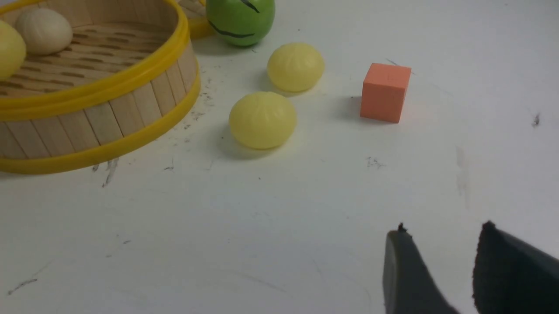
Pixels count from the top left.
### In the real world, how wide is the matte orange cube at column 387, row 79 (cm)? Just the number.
3.4

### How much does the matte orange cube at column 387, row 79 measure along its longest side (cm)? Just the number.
4.8

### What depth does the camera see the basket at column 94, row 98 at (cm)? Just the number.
28.7

